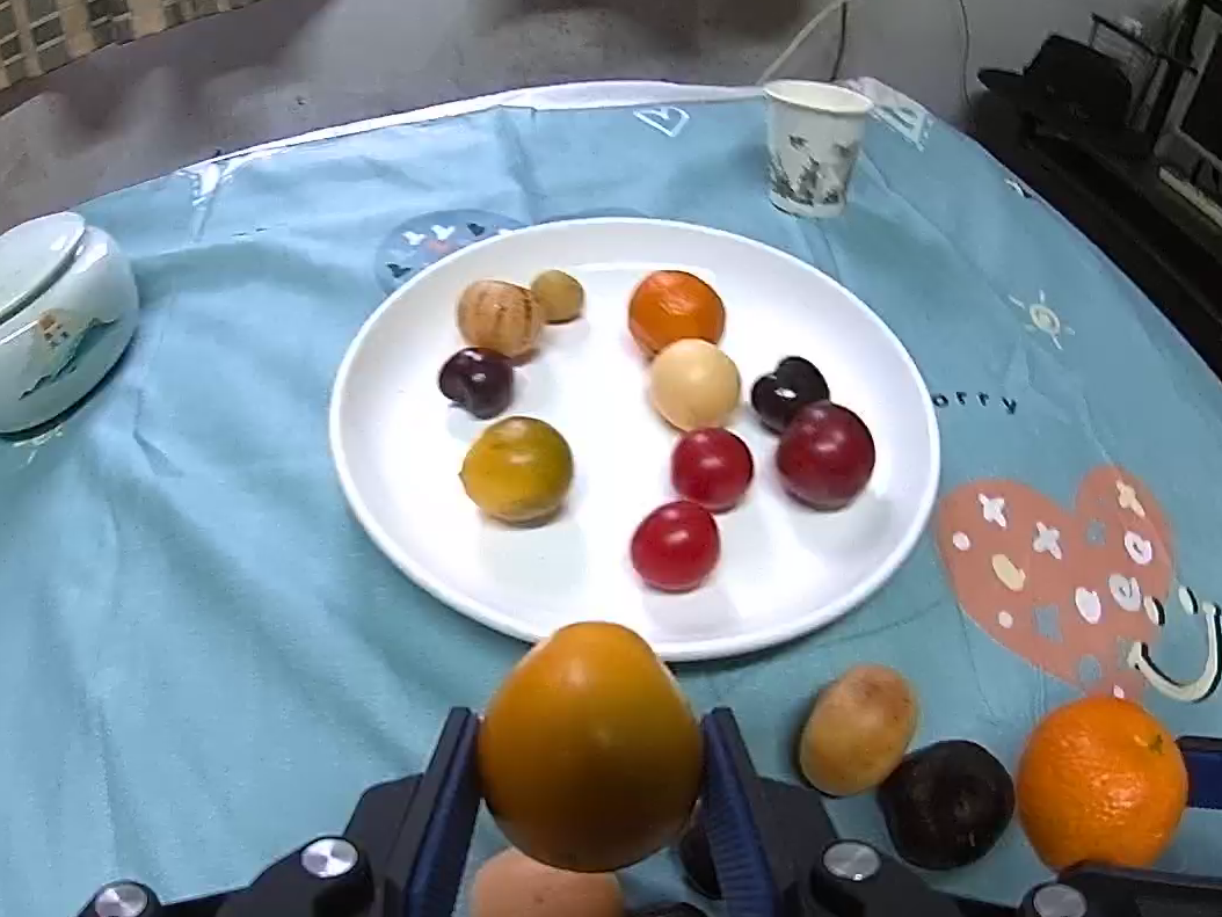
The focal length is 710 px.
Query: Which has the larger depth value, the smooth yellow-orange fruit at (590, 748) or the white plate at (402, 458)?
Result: white plate
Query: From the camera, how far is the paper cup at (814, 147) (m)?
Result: 0.380
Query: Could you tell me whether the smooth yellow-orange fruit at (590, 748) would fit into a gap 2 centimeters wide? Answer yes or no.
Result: no
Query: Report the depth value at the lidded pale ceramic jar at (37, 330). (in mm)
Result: 275
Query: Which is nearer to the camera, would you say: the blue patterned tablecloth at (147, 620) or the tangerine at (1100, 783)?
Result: tangerine
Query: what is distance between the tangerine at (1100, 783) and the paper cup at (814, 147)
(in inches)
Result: 15.8
